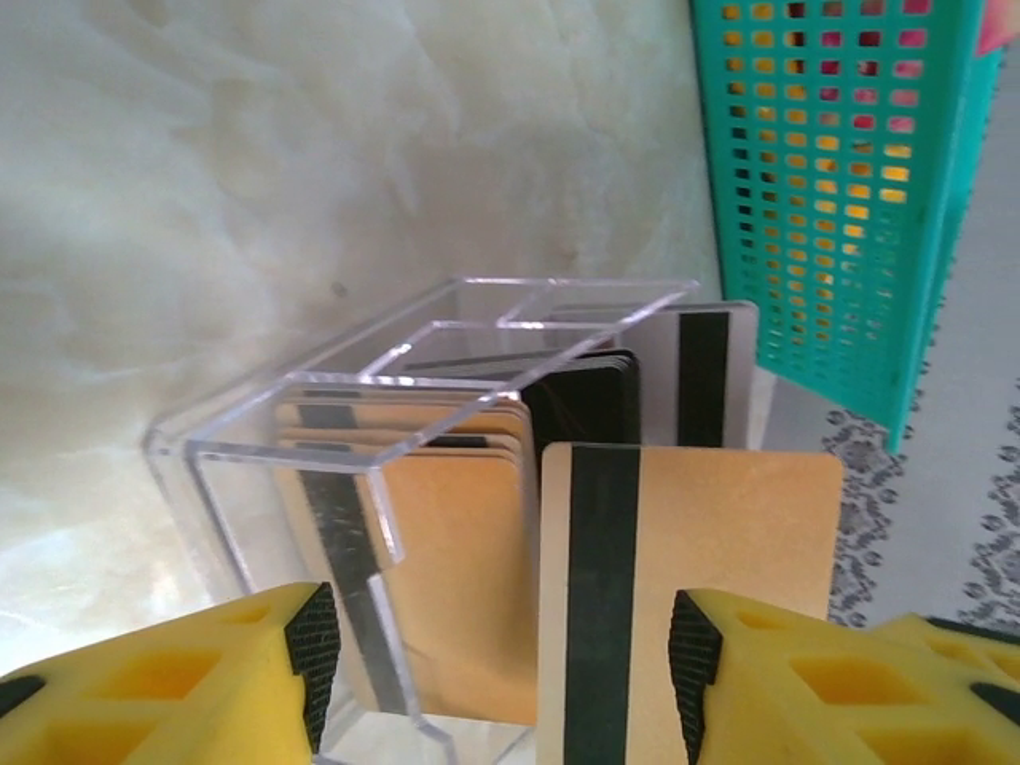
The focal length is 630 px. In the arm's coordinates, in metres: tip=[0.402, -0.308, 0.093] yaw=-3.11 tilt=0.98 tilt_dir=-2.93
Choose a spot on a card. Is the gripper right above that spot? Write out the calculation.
Card: at (654, 521)
Where the gripper would land: (220, 487)
Offset right in the picture ≈ 0.038 m
Offset up in the picture ≈ 0.002 m
Picture right, in the arm's axes = (cos(yaw), sin(yaw)) = (cos(-3.11), sin(-3.11)) = (-1.000, -0.032)
Picture up, in the arm's axes = (-sin(yaw), cos(yaw)) = (0.032, -1.000)
Move = offset right × picture right + offset up × picture up = 0.038 × (-1.000, -0.032) + 0.002 × (0.032, -1.000) = (-0.038, -0.003) m
Target = tip + move = (0.402, -0.308) + (-0.038, -0.003) = (0.364, -0.311) m
Distance to move = √((-0.038)² + (-0.003)²) = 0.038 m
Lined up (within 0.02 m)? 0.038 ≥ 0.02, so no
